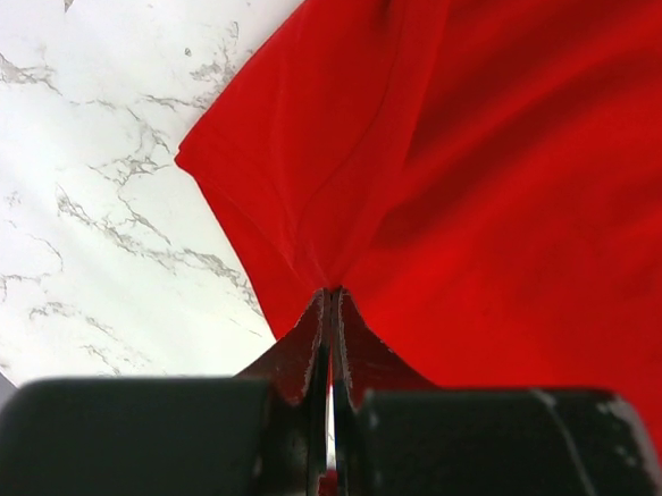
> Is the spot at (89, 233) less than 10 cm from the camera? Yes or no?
no
